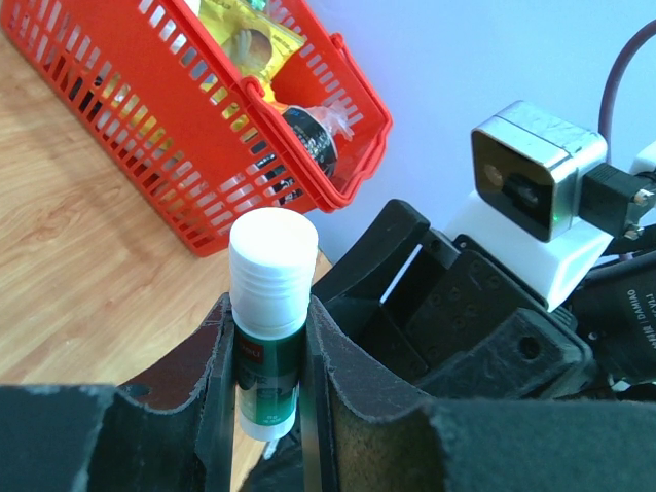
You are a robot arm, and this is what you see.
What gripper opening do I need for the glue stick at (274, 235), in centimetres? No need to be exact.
Something like 2 cm.

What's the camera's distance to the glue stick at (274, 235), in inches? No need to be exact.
Looks like 4 in.

